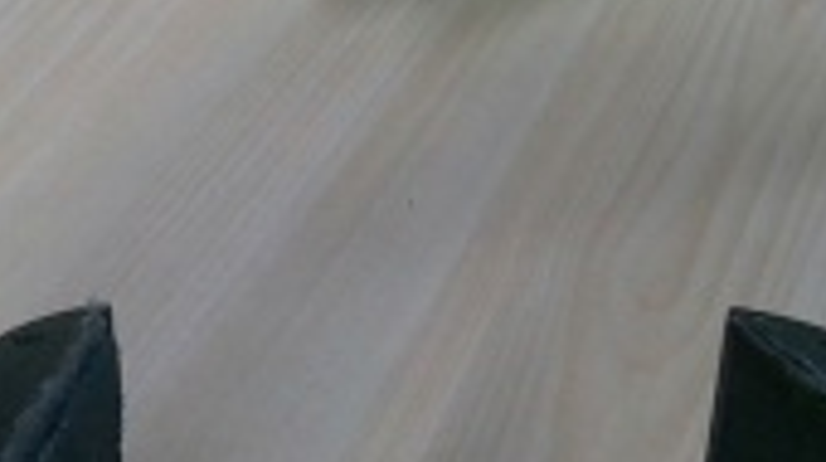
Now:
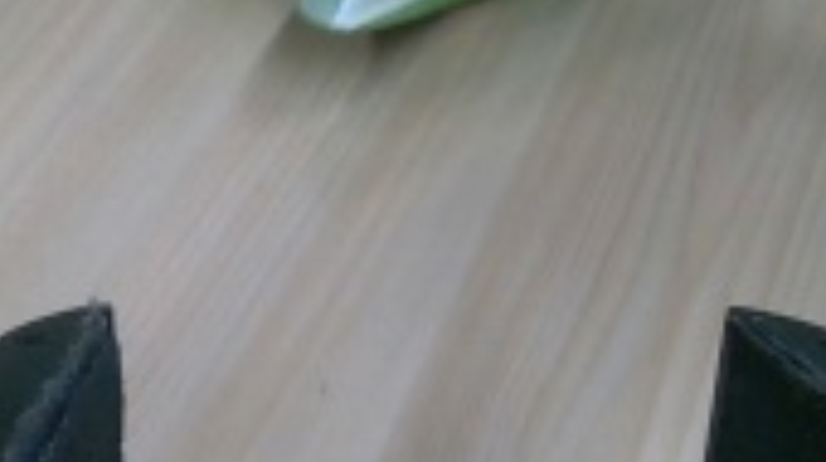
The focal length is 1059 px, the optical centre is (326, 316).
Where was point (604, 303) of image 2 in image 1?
[660, 151]
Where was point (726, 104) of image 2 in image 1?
[774, 0]
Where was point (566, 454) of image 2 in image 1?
[624, 266]
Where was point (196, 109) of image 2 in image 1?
out of view
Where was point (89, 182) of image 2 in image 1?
[203, 39]
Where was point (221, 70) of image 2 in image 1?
out of view
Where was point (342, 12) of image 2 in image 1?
out of view
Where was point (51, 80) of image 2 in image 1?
out of view
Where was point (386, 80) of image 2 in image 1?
out of view
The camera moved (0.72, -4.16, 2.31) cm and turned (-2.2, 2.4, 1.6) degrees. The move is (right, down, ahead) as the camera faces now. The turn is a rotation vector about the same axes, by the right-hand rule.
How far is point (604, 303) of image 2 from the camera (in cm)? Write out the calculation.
Same point in image 1: (660, 151)
Lens distortion: small
Corrected for the turn = (660, 151) rotated by (2.2, -2.4, -1.6) degrees = (609, 103)
Disparity in y = 103 - 303 = -200 px
Pixels from centre = 103 - 316 = -213 px
Depth = (focal length · move down - pixels from centre · move ahead) / disparity = (1059 · (-4.16) - (-213) · 2.31) / (-200) = (-4405.44 - (-492.03)) / (-200) = -3913.41 / (-200) = 19.6 cm
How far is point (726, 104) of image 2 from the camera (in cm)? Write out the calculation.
Same point in image 1: (774, 0)
Lens distortion: small
Corrected for the turn = (774, 0) rotated by (2.2, -2.4, -1.6) degrees = (718, -51)
Disparity in y = -51 - 104 = -155 px
Pixels from centre = -51 - 316 = -367 px
Depth = (focal length · move down - pixels from centre · move ahead) / disparity = (1059 · (-4.16) - (-367) · 2.31) / (-155) = (-4405.44 - (-847.77)) / (-155) = -3557.67 / (-155) = 23.0 cm
